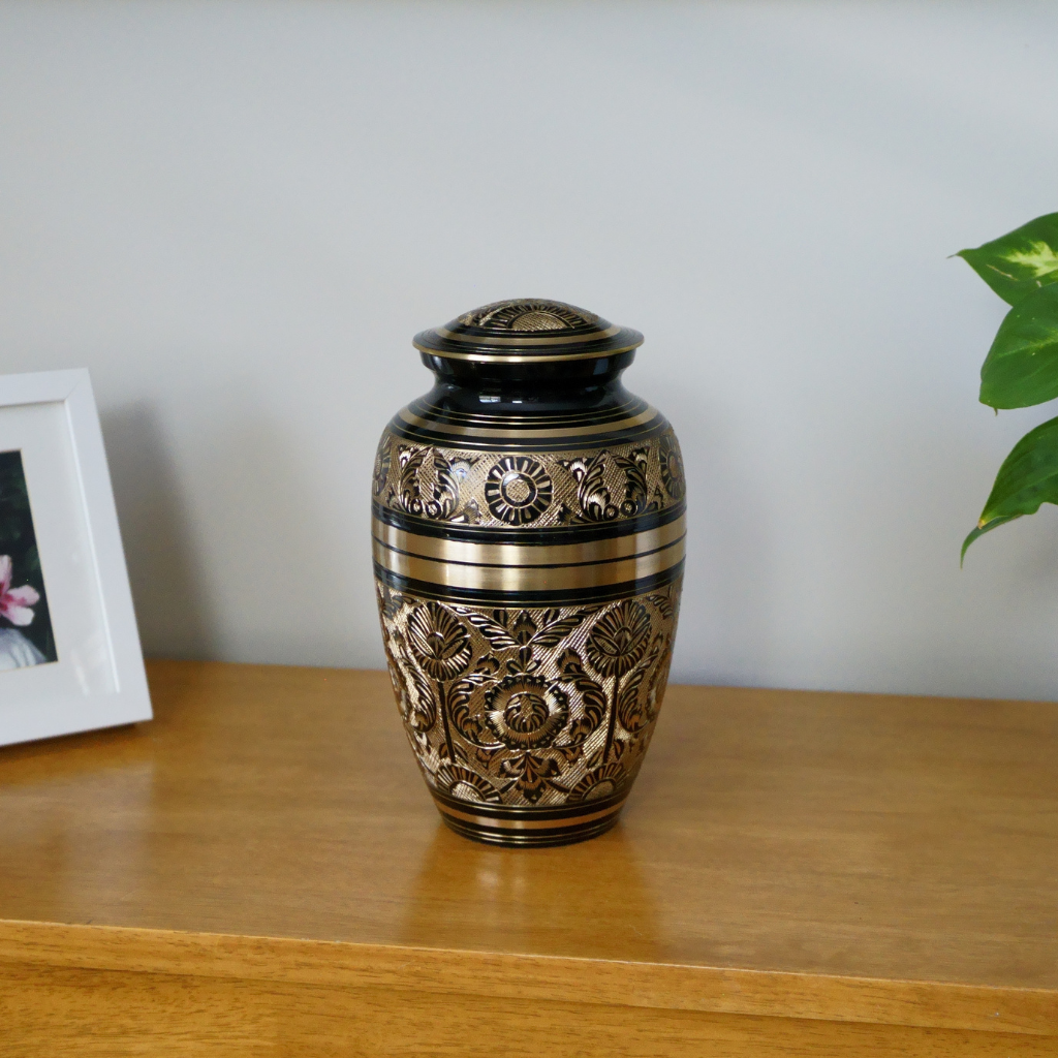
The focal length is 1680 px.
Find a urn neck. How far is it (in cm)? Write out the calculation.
Pixel: (530, 383)
Edge pixels: (435, 385), (621, 383)
Span in pixels = sqrt((621 - 435)^2 + (385 - 383)^2) = 186 px
Actual span: about 8.8 cm
Distance from the camera = focal length * actual span / span in pixels = 1680 * 8.8 / 186 = 79.5 cm
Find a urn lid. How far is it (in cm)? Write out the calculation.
Pixel: (528, 334)
Edge pixels: (415, 336), (643, 336)
Span in pixels = 643 - 415 = 228 px
Actual span: about 10.7 cm
Distance from the camera = focal length * actual span / span in pixels = 1680 * 10.7 / 228 = 78.8 cm
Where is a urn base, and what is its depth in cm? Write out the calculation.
Pixel: (529, 822)
Edge pixels: (444, 820), (616, 820)
Span in pixels = 616 - 444 = 172 px
Actual span: about 8.6 cm
Distance from the camera = focal length * actual span / span in pixels = 1680 * 8.6 / 172 = 84.0 cm
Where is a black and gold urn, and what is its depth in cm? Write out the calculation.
Pixel: (528, 570)
Edge pixels: (528, 300), (528, 841)
Span in pixels = 841 - 300 = 541 px
Actual span: about 25.7 cm
Distance from the camera = focal length * actual span / span in pixels = 1680 * 25.7 / 541 = 79.8 cm
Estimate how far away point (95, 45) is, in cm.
100.3
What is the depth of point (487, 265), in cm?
100.4
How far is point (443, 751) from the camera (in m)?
0.830
